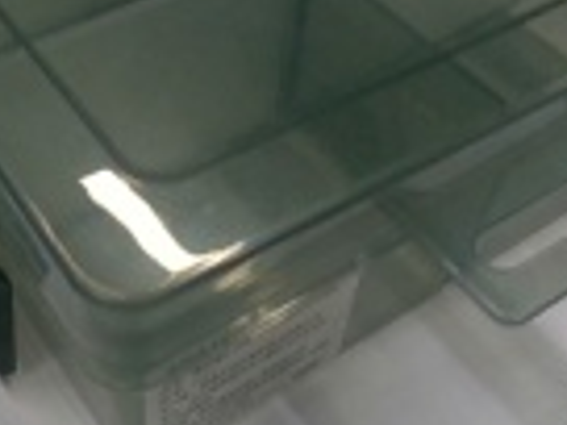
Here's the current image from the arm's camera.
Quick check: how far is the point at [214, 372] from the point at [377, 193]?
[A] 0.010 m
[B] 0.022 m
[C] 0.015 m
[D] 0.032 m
D

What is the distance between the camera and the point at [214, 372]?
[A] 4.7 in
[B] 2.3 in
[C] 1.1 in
A

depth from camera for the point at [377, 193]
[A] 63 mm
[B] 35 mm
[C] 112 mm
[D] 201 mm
C

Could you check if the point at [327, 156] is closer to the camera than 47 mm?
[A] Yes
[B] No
B

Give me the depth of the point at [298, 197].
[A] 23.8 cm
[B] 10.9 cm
B

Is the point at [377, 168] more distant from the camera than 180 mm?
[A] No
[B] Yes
A

